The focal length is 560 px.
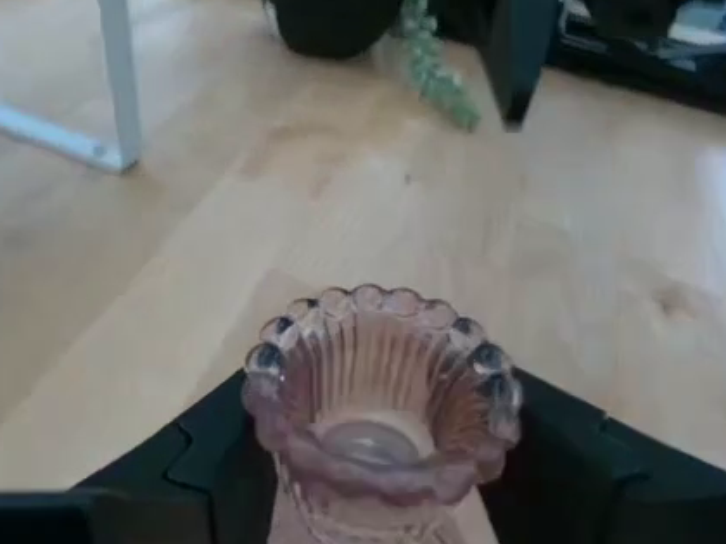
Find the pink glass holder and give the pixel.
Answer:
[379,411]

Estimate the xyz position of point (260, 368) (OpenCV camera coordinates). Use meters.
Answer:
(-0.015, 0.014, 0.079)

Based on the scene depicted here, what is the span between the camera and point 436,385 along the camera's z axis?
9.1 cm

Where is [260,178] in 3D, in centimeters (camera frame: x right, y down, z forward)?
(-5.0, -4.5, 26.9)

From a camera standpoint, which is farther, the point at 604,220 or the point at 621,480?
the point at 604,220

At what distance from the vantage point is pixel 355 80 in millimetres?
357

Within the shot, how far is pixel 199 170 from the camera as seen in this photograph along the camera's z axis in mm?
265

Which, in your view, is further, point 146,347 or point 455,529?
point 146,347

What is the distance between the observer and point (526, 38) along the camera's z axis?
0.114 metres

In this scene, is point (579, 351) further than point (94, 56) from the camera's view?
No

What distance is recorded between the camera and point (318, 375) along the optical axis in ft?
0.301

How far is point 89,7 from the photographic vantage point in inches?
14.51

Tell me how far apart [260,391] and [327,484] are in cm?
1.5

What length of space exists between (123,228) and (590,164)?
0.842 feet

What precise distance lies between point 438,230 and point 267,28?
223mm

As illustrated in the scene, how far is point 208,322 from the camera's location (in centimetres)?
20.3

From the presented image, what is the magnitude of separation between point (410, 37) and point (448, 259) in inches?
7.18

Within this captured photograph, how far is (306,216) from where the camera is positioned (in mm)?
255
